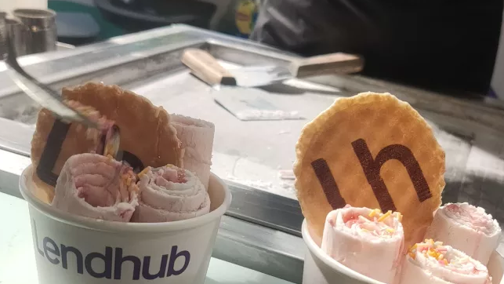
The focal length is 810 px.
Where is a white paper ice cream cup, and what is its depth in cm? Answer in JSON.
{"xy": [122, 262], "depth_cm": 43.4}
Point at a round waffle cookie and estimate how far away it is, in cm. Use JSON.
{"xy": [115, 108], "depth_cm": 46.7}
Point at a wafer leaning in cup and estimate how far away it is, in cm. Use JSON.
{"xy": [369, 163], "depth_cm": 46.5}
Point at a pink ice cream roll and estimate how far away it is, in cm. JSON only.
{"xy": [443, 271], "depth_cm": 41.9}
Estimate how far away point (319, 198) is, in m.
0.457
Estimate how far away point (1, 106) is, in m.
0.654
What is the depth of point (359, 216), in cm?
44.1
